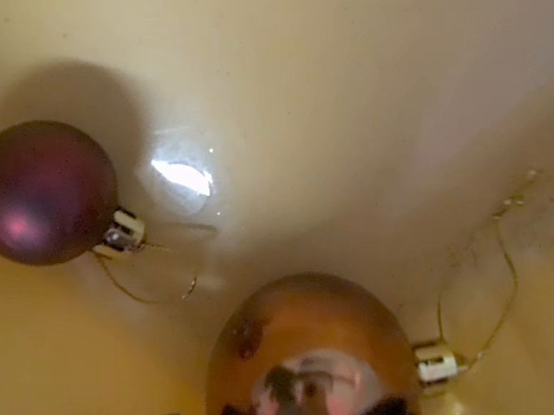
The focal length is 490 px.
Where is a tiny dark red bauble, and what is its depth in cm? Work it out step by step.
Position in the image: (41, 178)
Opposite edges: (41, 121), (41, 264)
Size in the image = 264 - 121 = 143 px
True size: about 3.1 cm
Distance from the camera = focal length * true size / size in the image = 490 * 3.1 / 143 = 10.6 cm
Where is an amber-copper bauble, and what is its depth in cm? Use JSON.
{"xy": [312, 370], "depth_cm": 9.4}
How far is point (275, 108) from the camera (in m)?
0.11
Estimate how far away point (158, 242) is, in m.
0.13
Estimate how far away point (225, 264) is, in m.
0.13
